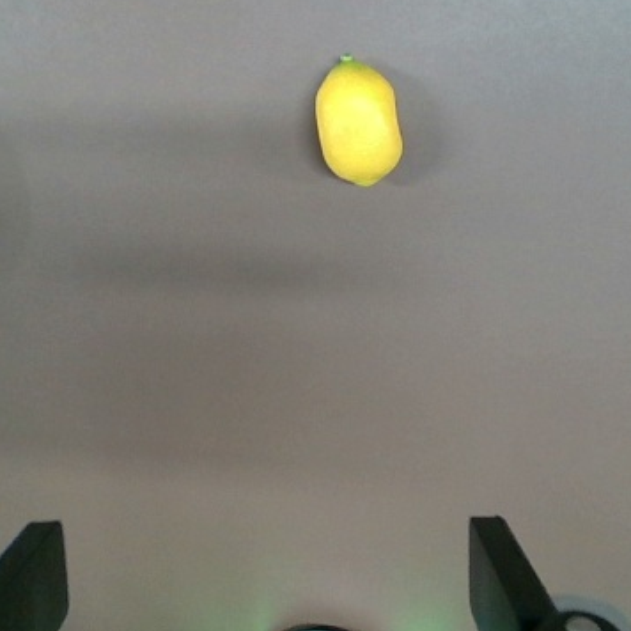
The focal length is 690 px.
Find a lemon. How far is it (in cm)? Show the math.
Position in the image: (355, 105)
Edge pixels: (347, 55), (367, 184)
Apparent span = √((367 - 347)² + (184 - 55)²) = 131 px
Physical span ≈ 9.2 cm
Depth = focal length × physical span / apparent span = 690 × 9.2 / 131 = 48.5 cm
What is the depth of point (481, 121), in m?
0.510
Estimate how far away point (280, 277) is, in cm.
57.1
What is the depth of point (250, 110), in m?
0.530
